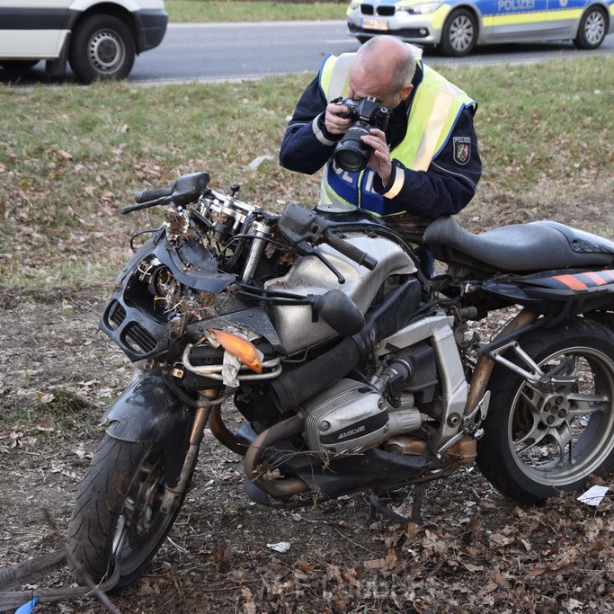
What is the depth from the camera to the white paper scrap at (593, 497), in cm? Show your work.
Edges: (600, 485), (587, 505)
Physical size parallel to the image plane ≈ 10.8 cm
Size in pixels = √((600 - 587)² + (505 - 485)²) = 24 px
Focal length ≈ 930 px
Depth = focal length × physical size / size in pixels = 930 × 10.8 / 24 = 418.5 cm
